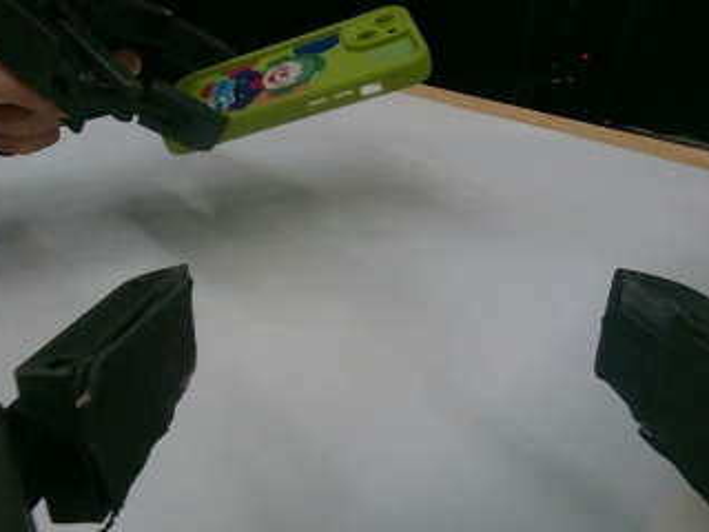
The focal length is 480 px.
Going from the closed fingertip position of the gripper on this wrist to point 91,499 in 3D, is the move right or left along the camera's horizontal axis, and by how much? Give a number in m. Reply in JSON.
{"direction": "left", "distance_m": 0.043}

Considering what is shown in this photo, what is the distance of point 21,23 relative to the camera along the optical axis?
200 millimetres

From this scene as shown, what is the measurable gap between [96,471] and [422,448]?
145mm

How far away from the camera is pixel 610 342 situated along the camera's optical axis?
0.090m

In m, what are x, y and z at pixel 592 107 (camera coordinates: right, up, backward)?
(0.861, 0.573, -1.742)

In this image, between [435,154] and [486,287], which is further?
[435,154]

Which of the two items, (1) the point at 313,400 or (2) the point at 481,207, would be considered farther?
(2) the point at 481,207

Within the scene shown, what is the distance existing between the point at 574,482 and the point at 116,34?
0.314m

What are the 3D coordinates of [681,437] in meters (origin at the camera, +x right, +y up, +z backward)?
(0.050, -0.027, -0.074)

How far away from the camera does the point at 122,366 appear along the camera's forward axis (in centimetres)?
6.7

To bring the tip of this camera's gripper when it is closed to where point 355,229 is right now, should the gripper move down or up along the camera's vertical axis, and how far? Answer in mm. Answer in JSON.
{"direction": "up", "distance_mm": 30}

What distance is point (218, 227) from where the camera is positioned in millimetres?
324

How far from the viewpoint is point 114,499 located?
0.066 m

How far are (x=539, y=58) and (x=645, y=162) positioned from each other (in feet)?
4.449

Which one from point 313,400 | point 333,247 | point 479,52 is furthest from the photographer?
point 479,52

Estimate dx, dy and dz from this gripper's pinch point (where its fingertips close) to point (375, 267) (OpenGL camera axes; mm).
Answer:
(5, 6, -170)

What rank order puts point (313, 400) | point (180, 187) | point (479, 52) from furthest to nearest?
point (479, 52) > point (180, 187) > point (313, 400)

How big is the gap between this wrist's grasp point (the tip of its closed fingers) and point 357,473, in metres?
0.098

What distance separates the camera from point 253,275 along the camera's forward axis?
0.279m

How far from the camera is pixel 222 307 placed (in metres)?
0.257

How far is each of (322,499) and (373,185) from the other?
0.245 m

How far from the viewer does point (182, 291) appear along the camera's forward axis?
0.279 feet

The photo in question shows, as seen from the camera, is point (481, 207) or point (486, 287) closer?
point (486, 287)

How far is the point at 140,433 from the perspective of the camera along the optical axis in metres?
0.072

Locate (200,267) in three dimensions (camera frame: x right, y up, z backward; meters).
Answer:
(-0.092, -0.001, -0.288)

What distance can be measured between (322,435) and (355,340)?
0.055 meters

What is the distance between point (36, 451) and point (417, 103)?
0.512 metres
